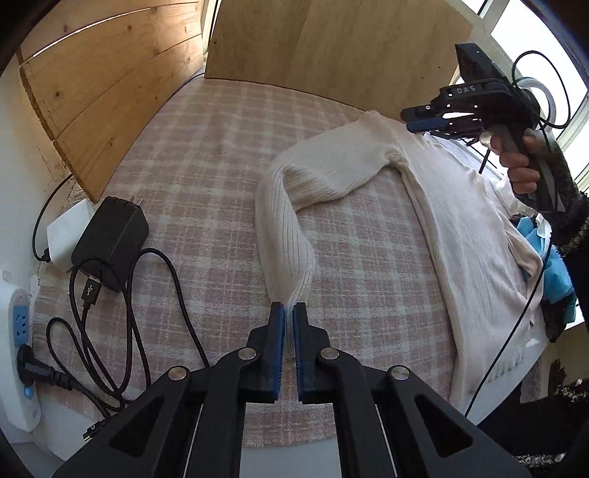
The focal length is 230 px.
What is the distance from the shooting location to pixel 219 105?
0.920 feet

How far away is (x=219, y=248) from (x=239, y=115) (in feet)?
0.698

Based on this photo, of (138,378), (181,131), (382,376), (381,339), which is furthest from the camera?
(181,131)

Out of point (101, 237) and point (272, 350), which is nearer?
point (272, 350)

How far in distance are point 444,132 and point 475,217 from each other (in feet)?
0.787

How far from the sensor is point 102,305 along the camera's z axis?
134 millimetres

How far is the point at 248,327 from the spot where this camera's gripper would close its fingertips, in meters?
0.053

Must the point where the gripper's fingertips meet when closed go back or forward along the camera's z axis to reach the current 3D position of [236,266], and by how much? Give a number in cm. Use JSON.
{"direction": "forward", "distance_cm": 5.3}

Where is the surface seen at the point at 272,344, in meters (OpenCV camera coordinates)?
(-0.007, 0.037, 0.083)

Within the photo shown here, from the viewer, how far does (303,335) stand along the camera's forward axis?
0.293 ft

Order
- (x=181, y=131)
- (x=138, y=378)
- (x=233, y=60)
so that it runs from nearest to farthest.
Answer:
1. (x=138, y=378)
2. (x=181, y=131)
3. (x=233, y=60)

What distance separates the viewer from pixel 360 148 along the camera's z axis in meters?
0.308

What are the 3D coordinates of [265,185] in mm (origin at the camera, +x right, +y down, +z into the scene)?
(-24, -60, 208)

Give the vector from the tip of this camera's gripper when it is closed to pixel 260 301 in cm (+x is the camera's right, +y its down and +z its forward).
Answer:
(-2.4, 0.7, 4.5)

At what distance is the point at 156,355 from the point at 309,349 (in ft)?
0.411

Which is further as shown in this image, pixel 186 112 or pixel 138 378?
pixel 186 112

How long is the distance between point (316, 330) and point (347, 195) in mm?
199

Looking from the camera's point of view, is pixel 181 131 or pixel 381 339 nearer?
pixel 381 339

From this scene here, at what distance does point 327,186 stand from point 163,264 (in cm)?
18.6

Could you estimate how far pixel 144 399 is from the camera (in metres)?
0.047

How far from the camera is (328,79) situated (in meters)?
0.364

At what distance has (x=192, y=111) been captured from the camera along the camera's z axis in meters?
0.260

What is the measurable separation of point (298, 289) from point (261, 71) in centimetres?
41.9

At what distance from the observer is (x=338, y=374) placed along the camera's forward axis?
2.51 inches

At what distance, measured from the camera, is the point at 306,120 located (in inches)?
12.38

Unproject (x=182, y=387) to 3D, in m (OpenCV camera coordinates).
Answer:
(-0.034, 0.044, 0.055)

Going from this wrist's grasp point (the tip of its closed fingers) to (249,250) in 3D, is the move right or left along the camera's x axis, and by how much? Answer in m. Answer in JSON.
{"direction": "left", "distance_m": 0.036}
